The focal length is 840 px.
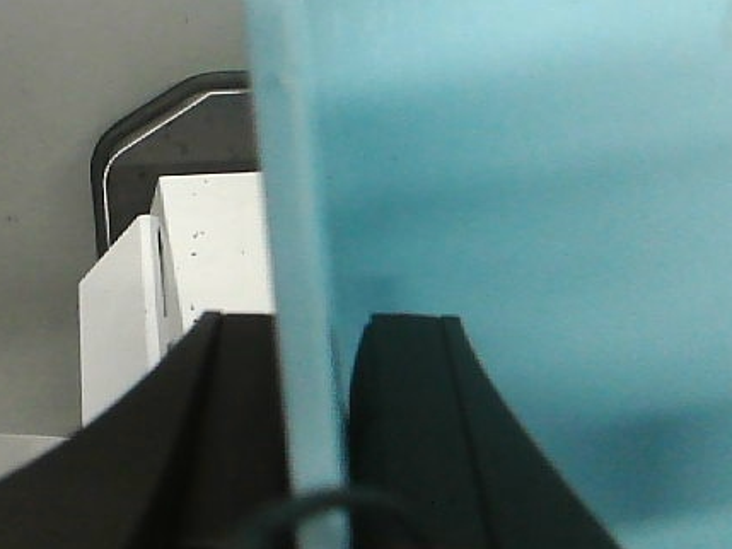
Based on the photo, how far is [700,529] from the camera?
0.186 meters

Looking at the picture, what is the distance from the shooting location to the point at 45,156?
3.259 feet

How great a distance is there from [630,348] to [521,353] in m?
0.022

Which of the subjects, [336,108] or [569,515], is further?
[336,108]

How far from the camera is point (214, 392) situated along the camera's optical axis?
9.7cm

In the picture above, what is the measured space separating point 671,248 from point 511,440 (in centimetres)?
9.5

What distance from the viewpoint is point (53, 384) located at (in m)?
1.123

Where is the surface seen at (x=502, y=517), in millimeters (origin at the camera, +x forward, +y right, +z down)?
(78, 12, 21)

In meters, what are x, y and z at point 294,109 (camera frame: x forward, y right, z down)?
(0.092, -0.008, -0.018)

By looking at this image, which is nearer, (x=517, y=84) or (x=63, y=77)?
(x=517, y=84)

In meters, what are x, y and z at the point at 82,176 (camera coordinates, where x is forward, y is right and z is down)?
(1.026, -0.353, -0.122)

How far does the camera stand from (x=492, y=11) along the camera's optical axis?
0.151 m

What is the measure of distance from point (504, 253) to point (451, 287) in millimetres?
12

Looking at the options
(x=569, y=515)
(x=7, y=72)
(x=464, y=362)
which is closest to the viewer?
(x=569, y=515)

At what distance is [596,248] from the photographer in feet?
0.547

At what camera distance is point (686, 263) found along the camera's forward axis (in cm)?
17.3

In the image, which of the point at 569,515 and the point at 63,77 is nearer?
the point at 569,515

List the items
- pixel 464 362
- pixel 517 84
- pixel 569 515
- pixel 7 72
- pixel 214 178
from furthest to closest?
pixel 7 72 > pixel 214 178 > pixel 517 84 > pixel 464 362 > pixel 569 515

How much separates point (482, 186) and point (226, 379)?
0.078 meters

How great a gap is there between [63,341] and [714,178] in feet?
3.499

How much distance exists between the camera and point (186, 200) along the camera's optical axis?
784 millimetres

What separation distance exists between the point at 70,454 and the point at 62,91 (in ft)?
3.201

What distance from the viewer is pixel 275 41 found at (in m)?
0.093
